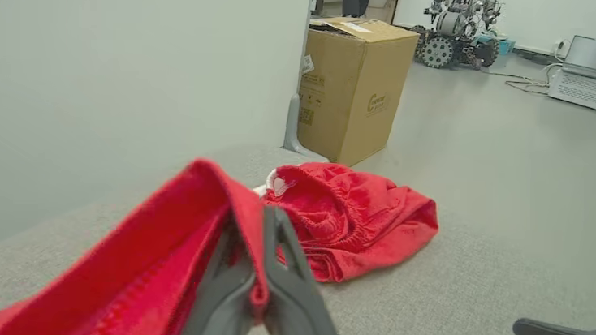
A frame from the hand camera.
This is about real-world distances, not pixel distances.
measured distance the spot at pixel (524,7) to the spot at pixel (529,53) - 31 centimeters.
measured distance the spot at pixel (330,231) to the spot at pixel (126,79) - 49 centimeters.
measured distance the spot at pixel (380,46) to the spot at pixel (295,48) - 21 centimeters.
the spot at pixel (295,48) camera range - 99 centimeters.
